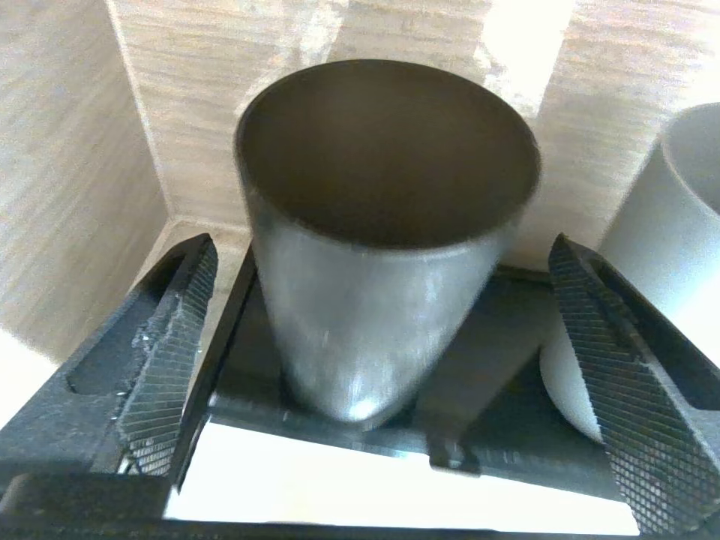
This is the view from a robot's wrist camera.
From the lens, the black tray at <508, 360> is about 21.8 centimeters away.
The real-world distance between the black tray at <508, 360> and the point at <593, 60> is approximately 12.7 centimeters.
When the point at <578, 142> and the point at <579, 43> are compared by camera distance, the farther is the point at <578, 142>.
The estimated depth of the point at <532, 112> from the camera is 20.7 centimeters.
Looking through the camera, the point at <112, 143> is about 20.2 centimeters away.
